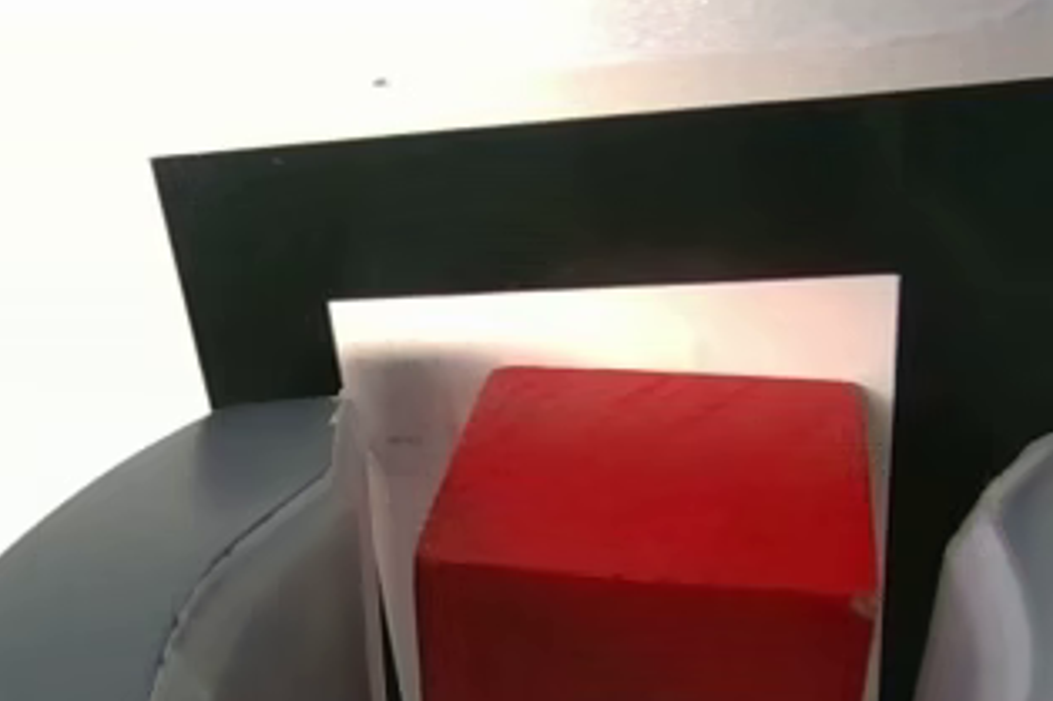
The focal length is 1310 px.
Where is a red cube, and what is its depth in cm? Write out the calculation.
Location: (645, 628)
Edges: (417, 623), (869, 648)
Size in the image = sqrt((869 - 417)^2 + (648 - 623)^2) = 453 px
Real size: about 3.9 cm
Distance from the camera = focal length * real size / size in the image = 1310 * 3.9 / 453 = 11.3 cm
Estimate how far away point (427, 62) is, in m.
0.134
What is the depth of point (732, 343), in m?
0.141
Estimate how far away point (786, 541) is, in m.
0.117
